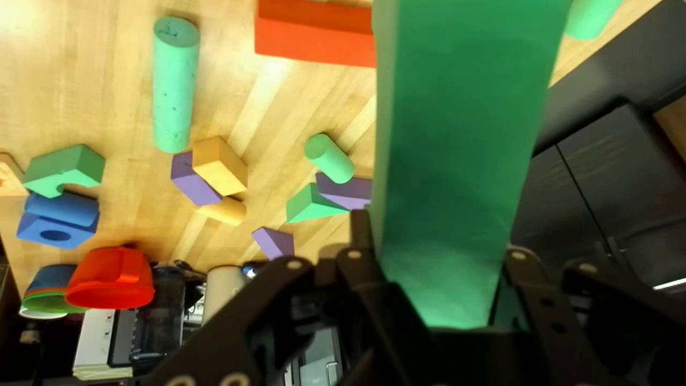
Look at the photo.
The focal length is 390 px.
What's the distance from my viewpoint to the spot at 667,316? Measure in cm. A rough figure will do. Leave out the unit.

11

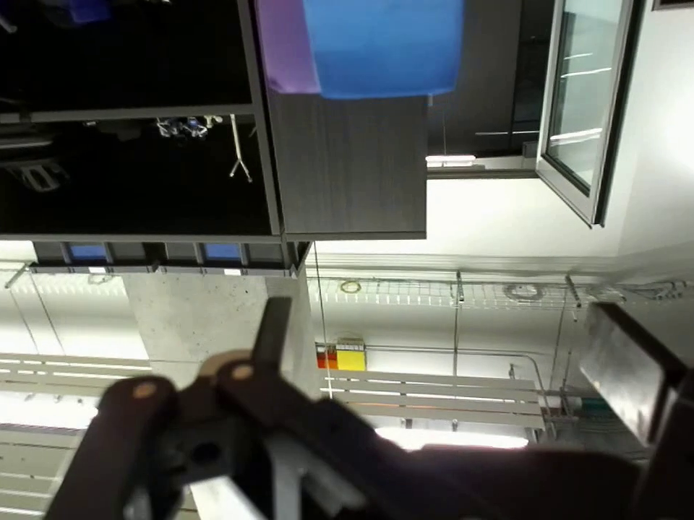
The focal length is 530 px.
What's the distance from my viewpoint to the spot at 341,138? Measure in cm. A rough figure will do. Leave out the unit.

126

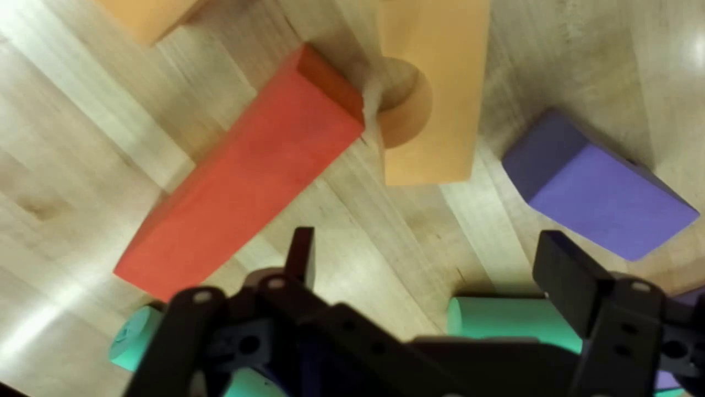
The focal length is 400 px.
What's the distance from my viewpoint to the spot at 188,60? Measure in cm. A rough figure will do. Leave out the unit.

18

